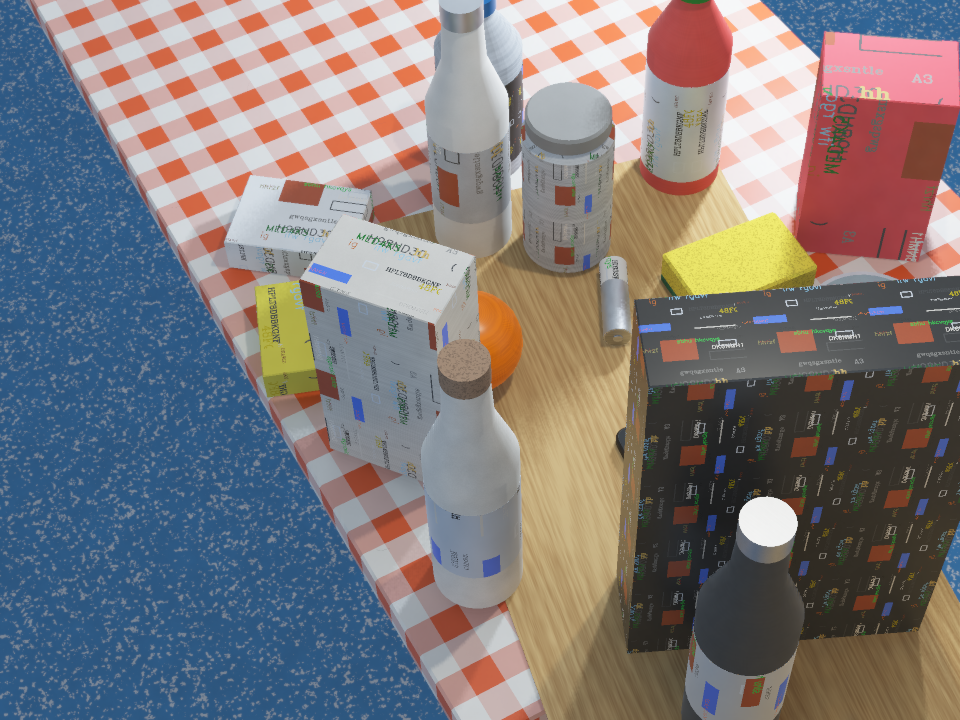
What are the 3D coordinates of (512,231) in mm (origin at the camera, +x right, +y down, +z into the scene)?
(25, -100, 1285)

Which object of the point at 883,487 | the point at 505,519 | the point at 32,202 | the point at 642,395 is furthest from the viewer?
the point at 32,202

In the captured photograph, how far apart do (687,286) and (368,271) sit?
0.950ft

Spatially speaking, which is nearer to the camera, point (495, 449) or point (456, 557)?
point (495, 449)

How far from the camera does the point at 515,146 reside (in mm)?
1303

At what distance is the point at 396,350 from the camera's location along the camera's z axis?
1033mm

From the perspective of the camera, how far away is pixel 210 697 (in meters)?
2.06

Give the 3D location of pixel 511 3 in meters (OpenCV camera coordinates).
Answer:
(0.028, -0.312, 1.448)

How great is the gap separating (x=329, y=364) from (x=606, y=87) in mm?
430

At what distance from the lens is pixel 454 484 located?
3.195ft

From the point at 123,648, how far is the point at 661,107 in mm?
1189

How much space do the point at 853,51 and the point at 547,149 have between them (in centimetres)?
22.6

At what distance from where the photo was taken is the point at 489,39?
3.994 feet

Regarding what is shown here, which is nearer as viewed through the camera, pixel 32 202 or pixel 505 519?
pixel 505 519

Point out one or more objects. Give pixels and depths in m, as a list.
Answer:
- battery [615, 301]: 1.212 m
- box [876, 144]: 1.164 m

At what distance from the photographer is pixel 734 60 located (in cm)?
139.5

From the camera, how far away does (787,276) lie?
1.21 m

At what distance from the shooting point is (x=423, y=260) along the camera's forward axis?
102.5 centimetres
